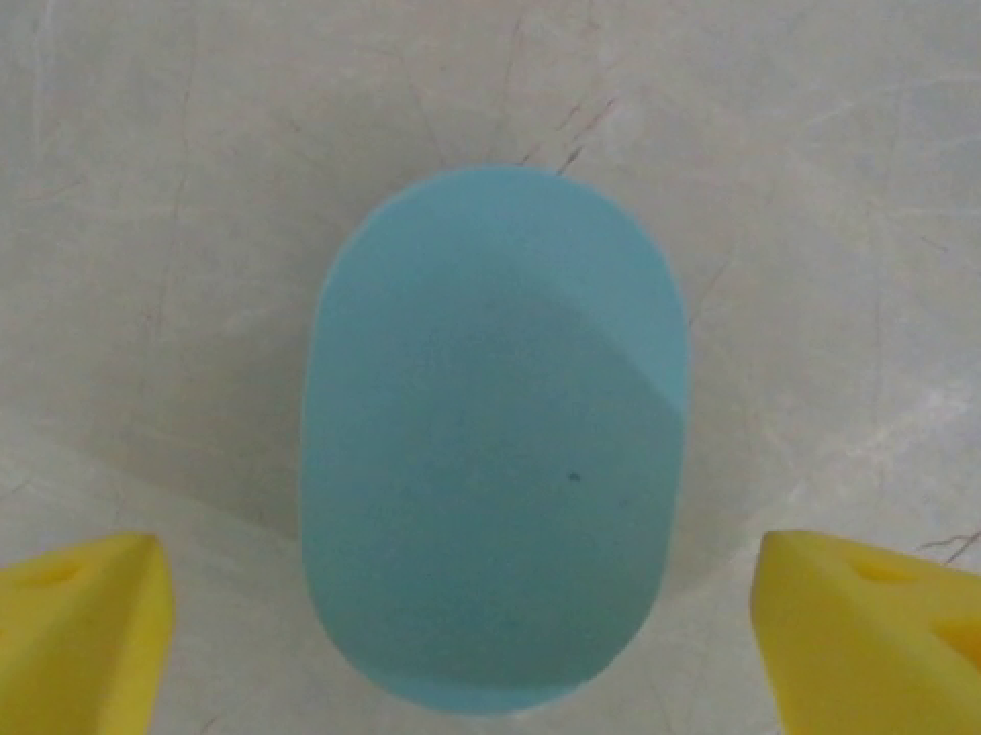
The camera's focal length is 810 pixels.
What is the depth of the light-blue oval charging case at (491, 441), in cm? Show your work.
True size ≈ 5.9 cm
Opposite edges: (472, 710), (511, 168)
Size in pixels = √((511 − 472)² + (710 − 168)²) = 543 px
Distance from the camera = focal length × true size / size in pixels = 810 × 5.9 / 543 = 8.8 cm
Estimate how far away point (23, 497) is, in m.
0.104
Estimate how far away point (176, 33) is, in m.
0.100
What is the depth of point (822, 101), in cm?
10.7
